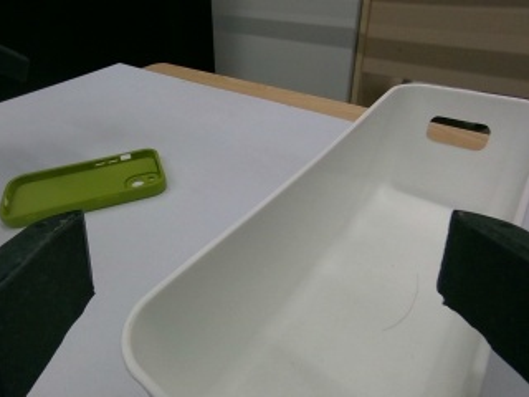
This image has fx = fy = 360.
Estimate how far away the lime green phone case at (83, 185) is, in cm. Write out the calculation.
True span ~ 15.1 cm
Edges: (0, 205), (161, 168)
Span in the image = sqrt((161 - 0)**2 + (205 - 168)**2) = 165 px
Depth = focal length * true span / span in the image = 360 * 15.1 / 165 = 32.9 cm
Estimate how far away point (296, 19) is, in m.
1.482
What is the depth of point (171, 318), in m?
0.139
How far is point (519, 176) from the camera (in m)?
0.232
